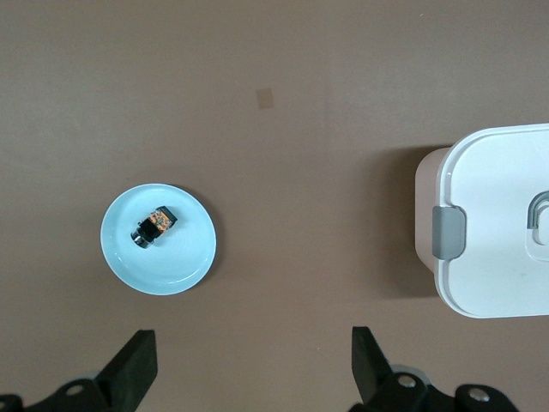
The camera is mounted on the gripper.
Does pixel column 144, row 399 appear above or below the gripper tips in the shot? below
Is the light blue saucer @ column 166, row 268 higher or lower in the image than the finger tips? higher
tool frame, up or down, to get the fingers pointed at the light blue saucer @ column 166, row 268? down
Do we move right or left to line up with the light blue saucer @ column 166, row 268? left
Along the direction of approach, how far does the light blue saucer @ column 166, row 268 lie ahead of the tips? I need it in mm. about 389 mm
